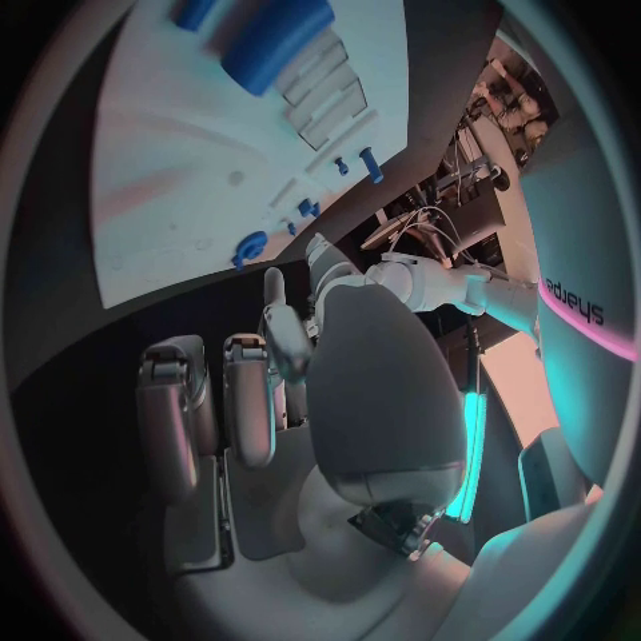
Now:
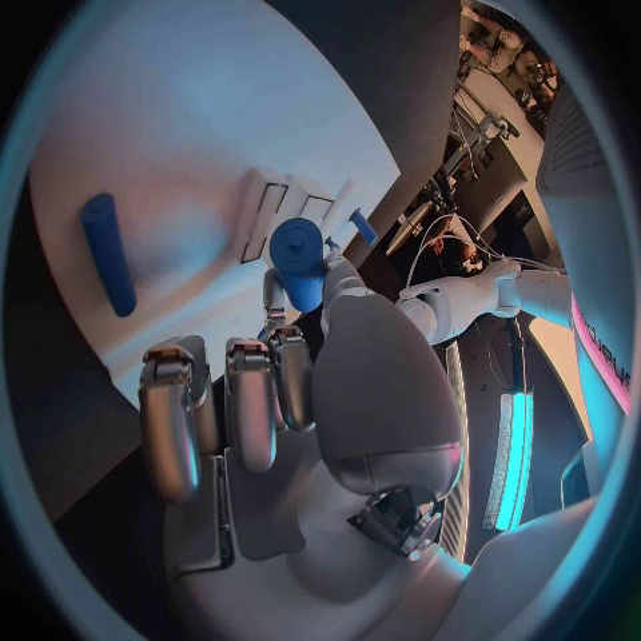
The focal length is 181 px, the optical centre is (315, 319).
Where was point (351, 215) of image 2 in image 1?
[362, 151]
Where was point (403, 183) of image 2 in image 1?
[403, 166]
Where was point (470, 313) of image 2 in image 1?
[441, 295]
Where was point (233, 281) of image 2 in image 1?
[255, 126]
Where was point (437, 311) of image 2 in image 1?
[413, 280]
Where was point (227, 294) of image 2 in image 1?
[243, 139]
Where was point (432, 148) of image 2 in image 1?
[434, 146]
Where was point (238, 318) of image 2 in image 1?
[233, 191]
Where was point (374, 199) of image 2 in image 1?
[380, 155]
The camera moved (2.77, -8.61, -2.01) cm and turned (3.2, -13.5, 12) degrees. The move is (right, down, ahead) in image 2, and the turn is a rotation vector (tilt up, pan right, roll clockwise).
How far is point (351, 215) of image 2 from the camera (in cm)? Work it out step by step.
In image 1: (362, 151)
Lens distortion: too large to triangulate
Depth by eye ~ 22.7 cm
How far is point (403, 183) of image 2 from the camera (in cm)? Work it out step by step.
In image 1: (403, 166)
Lens distortion: too large to triangulate
Depth by eye ~ 33.0 cm
